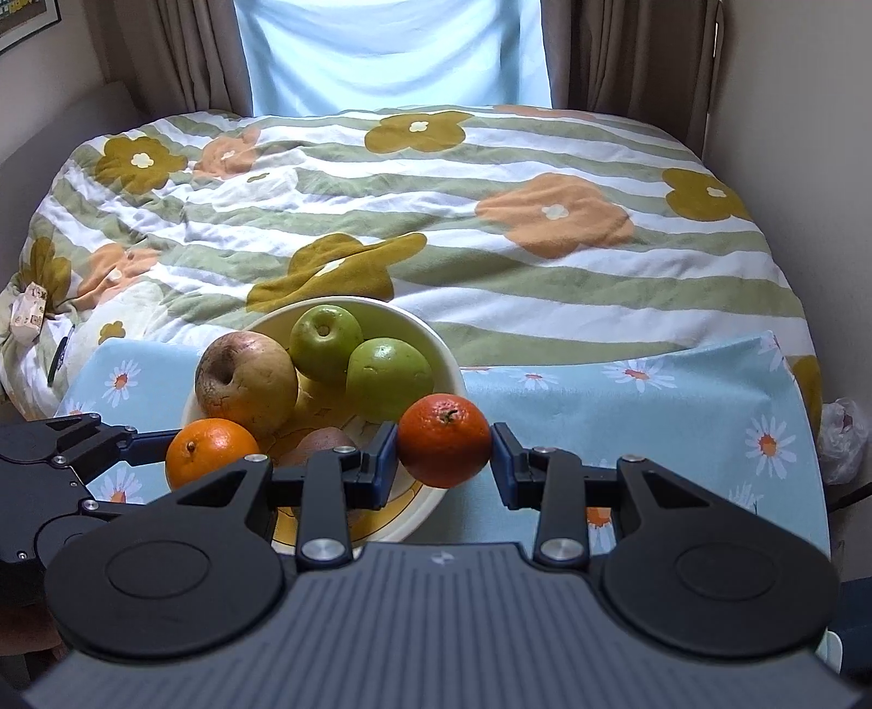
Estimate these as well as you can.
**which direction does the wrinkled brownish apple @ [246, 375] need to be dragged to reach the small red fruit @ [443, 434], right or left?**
Right.

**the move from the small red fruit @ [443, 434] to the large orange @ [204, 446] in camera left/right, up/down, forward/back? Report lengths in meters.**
0.123 m left / 0.027 m down / 0.057 m forward.

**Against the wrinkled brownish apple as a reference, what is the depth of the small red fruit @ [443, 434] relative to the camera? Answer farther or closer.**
Closer.

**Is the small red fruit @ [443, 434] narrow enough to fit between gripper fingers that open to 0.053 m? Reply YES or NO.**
YES.

